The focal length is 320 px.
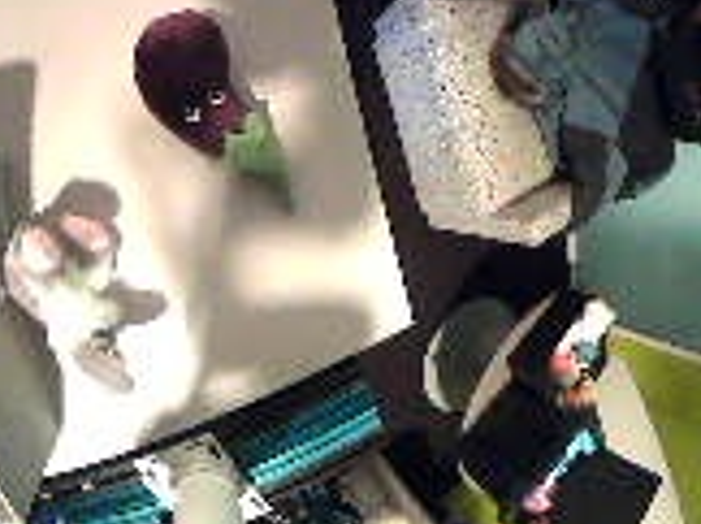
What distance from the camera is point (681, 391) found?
3.762 ft

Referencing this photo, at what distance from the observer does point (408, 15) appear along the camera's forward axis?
2.555 ft

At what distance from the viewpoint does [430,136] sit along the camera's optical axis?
95.2 centimetres

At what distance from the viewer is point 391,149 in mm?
1203

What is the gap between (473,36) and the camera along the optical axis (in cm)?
74.5

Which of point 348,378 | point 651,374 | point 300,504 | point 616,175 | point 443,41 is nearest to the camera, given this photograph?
point 348,378

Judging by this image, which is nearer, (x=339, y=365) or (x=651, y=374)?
(x=339, y=365)

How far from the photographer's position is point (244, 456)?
440 mm

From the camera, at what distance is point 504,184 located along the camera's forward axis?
878mm

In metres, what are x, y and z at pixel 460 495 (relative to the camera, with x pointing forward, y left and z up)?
(1.690, -0.630, -1.469)

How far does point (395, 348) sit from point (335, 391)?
0.956 metres

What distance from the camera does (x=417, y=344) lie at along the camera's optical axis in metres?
1.427

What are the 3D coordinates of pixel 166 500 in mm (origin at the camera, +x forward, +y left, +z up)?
(390, 287, -355)

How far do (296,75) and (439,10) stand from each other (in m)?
0.652

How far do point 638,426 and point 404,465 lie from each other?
4.088 ft

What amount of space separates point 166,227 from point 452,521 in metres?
2.427

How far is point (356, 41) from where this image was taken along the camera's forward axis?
3.441 feet

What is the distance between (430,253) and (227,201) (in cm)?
113.2

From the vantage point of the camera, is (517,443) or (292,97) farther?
(517,443)

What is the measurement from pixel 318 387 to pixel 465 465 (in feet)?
2.559

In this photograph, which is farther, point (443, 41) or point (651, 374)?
point (651, 374)

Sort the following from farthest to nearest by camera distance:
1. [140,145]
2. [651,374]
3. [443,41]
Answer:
[651,374] → [443,41] → [140,145]

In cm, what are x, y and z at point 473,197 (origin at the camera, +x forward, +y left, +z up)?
(88.5, -35.4, 18.8)
